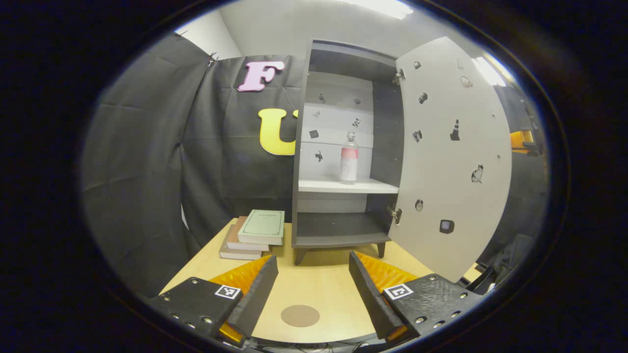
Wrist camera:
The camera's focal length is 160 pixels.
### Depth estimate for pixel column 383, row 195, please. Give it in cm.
62.3 centimetres

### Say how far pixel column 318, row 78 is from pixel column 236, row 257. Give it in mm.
1049 millimetres

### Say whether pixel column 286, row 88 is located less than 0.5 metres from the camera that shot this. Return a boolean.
false

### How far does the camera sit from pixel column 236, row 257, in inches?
19.4 inches

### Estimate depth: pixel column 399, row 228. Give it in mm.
468 millimetres

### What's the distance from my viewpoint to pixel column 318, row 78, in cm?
69.6 centimetres

